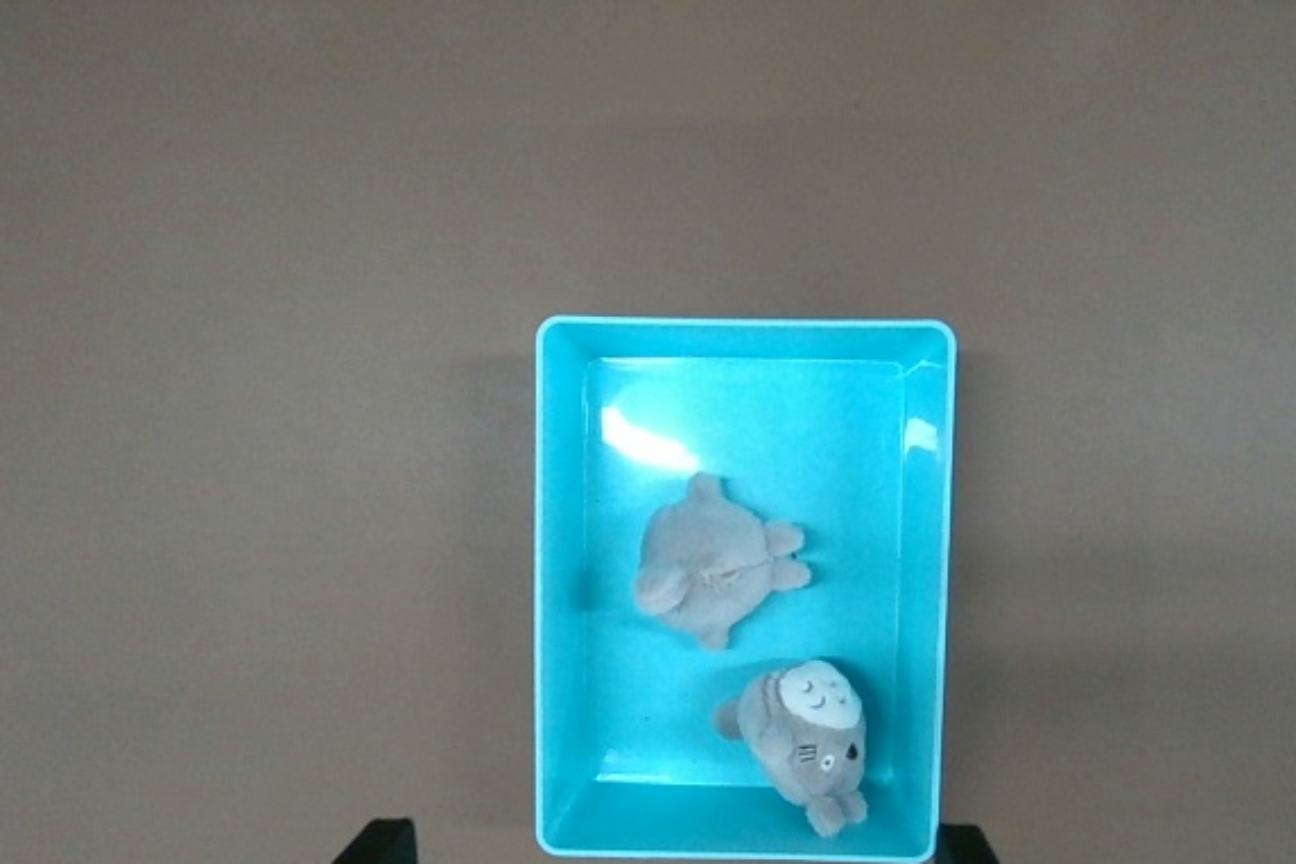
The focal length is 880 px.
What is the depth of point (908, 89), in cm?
58.7
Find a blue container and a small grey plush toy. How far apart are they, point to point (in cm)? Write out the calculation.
Blue container: pixel (822, 421), depth ≈ 60.6 cm
Small grey plush toy: pixel (801, 715), depth ≈ 55.2 cm
Gap across the image ≈ 19.3 cm
Depth gap = 60.6 − 55.2 = 5.4 cm
Total distance = √(gap across the image² + depth gap²) = √(19.3² + 5.4²) = 20.0 cm
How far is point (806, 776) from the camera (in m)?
0.549
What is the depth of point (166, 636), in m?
0.620
